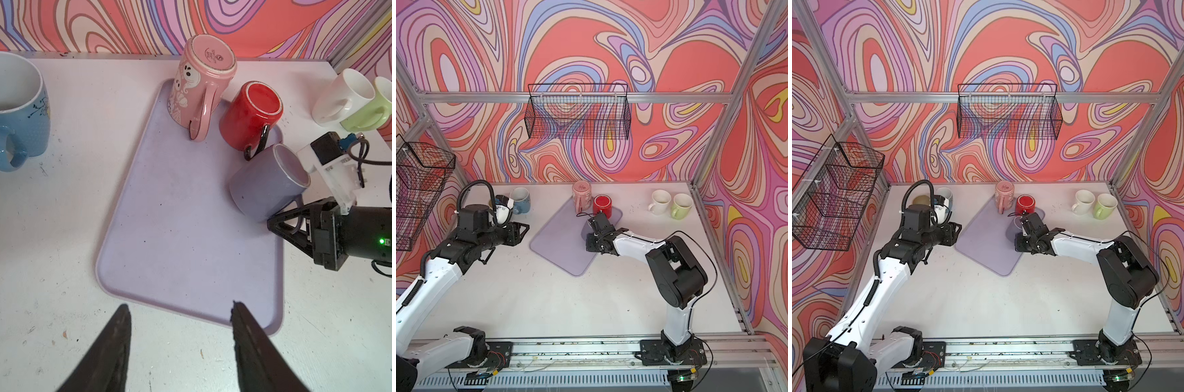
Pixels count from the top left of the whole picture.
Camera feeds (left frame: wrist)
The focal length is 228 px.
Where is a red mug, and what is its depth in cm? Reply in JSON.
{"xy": [250, 115], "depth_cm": 37.7}
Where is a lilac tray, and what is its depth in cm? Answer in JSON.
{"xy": [172, 218], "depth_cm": 34.3}
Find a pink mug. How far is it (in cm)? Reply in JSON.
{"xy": [201, 84], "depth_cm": 34.2}
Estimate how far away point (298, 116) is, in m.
0.544
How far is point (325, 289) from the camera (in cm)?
37.5
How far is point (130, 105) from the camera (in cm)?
41.0
